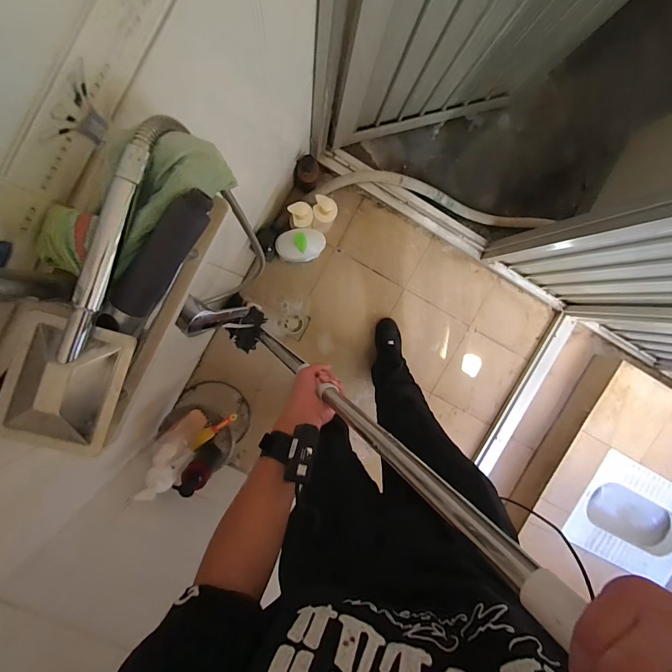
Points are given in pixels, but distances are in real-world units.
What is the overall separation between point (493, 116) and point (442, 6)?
660 mm

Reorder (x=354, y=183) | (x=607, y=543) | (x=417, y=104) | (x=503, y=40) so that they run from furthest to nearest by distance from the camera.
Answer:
(x=607, y=543), (x=354, y=183), (x=417, y=104), (x=503, y=40)

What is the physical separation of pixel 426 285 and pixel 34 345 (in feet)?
4.08

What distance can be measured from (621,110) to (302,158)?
3.938 feet

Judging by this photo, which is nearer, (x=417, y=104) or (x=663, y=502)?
(x=417, y=104)

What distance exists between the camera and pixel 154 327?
331mm

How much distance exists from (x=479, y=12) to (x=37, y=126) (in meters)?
0.92

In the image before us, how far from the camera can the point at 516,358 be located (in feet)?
4.76

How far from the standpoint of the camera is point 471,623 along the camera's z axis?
12.28 inches

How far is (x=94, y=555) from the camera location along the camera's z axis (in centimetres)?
63.5

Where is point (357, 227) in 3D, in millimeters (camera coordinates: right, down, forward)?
(80, -394, 1334)

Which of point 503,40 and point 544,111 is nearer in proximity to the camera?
point 503,40

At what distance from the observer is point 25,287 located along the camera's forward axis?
0.865 feet

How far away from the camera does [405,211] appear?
1.32m

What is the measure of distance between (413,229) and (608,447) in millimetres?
1106

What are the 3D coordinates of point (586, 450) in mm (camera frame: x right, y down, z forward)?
(940, 430, 1373)

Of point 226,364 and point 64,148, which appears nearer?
point 64,148

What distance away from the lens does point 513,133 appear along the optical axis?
1.32 m

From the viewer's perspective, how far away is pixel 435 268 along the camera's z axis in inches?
53.73

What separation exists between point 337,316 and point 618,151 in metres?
1.22

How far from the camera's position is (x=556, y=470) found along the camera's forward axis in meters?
1.38

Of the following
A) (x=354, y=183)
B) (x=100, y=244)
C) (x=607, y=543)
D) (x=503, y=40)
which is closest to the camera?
(x=100, y=244)

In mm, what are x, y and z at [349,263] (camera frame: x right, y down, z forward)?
(50, -267, 1352)
